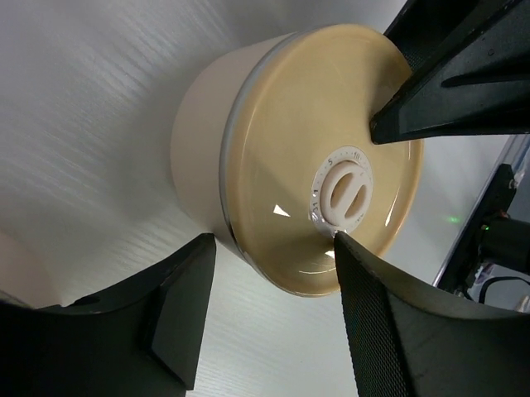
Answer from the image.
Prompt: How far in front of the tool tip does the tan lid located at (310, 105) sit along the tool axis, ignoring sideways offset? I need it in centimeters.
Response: 2.4 cm

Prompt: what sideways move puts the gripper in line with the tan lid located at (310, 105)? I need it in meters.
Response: right: 0.014 m

